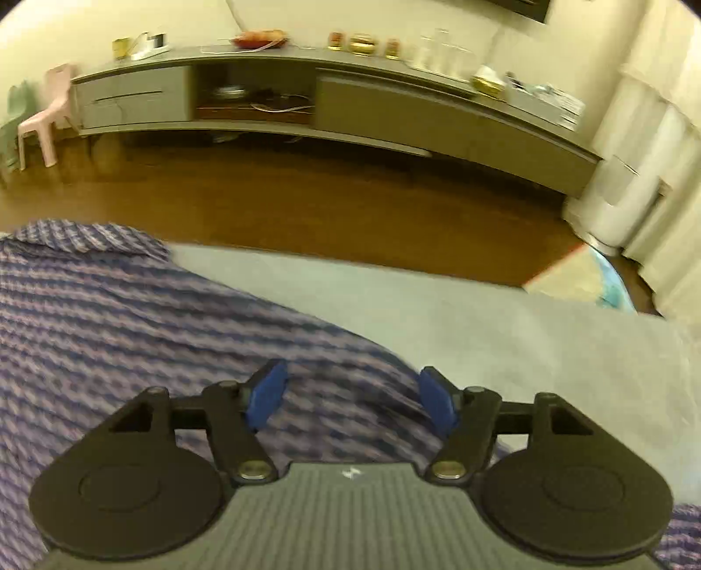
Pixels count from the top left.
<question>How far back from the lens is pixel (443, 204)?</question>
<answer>119.5 cm</answer>
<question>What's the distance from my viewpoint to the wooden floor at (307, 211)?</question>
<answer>105.2 cm</answer>
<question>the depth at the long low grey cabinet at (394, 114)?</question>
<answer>100.5 cm</answer>
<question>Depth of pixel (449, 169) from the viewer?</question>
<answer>136.2 cm</answer>
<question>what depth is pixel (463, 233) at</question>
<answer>111.3 cm</answer>
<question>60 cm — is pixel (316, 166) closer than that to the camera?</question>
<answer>no</answer>
